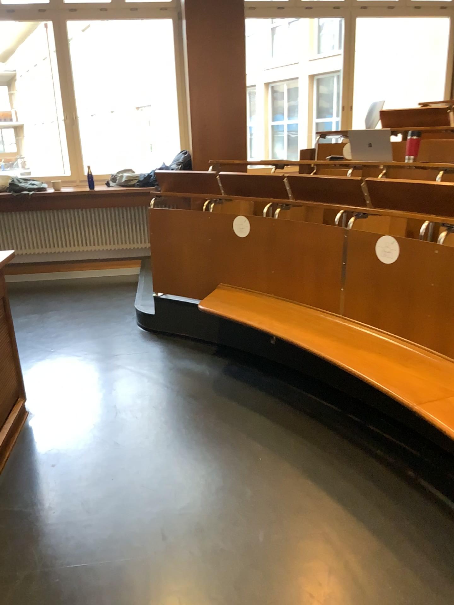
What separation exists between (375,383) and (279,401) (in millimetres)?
893

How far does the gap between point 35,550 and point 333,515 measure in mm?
1179

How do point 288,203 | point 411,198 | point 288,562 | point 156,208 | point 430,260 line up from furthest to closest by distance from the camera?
point 156,208, point 288,203, point 411,198, point 430,260, point 288,562

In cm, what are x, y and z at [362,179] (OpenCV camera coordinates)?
(75, -64, 278)

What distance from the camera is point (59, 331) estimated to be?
411 centimetres

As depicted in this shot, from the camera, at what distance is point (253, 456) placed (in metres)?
2.45

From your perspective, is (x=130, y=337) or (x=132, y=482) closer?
(x=132, y=482)

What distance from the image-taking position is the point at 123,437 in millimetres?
2633

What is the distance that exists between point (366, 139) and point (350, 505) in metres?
2.44

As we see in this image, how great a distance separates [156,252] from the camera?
12.6ft

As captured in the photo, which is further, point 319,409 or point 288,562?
point 319,409

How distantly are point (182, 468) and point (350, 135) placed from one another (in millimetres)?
2529

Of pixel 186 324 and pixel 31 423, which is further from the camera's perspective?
pixel 186 324

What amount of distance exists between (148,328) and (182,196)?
1.09m

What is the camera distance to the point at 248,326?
10.5ft

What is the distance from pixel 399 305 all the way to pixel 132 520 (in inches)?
62.3

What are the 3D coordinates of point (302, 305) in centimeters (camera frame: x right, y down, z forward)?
(47, 5, 306)

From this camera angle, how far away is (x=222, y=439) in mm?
2594

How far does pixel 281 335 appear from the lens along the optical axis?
272 cm

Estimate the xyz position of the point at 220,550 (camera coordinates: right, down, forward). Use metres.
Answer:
(-0.02, 0.96, 1.90)

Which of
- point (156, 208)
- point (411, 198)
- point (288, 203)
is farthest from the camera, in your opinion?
point (156, 208)

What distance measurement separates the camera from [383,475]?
2.29 metres

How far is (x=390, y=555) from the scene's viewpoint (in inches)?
73.3
